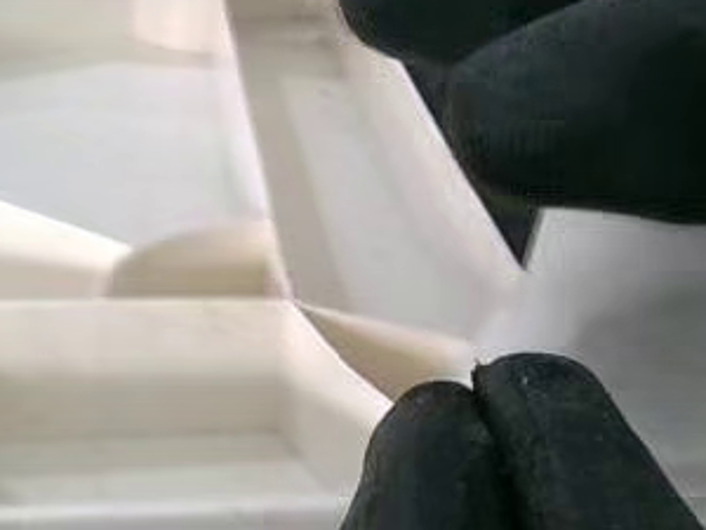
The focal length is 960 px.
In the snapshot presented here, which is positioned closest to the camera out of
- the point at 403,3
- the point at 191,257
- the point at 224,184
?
the point at 403,3

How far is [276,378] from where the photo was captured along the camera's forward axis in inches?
6.87

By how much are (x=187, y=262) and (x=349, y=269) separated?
0.061 meters

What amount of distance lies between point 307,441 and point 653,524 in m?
0.113

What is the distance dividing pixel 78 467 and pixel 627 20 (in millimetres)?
125

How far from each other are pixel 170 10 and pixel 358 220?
0.420 feet

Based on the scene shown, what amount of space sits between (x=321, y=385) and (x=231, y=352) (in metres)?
0.018

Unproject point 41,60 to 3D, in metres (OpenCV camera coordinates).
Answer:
(-0.104, -0.068, 0.329)

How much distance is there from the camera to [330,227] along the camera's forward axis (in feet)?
0.840

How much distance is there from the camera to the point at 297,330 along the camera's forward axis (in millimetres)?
168

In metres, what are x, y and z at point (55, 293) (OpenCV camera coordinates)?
(-0.057, 0.006, 0.189)

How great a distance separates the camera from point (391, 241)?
0.248 meters

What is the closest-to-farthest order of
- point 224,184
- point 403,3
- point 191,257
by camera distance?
point 403,3, point 191,257, point 224,184

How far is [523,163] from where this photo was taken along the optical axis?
0.281 ft

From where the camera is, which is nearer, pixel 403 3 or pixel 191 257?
pixel 403 3

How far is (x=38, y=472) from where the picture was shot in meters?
0.167

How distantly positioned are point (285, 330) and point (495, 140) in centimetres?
9.1

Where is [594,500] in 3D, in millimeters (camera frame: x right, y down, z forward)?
(17, 17, 66)

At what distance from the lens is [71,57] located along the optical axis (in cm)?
33.2

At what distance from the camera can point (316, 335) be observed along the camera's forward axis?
16.4 cm

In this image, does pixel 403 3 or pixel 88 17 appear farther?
pixel 88 17

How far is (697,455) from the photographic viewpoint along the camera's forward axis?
0.152 metres
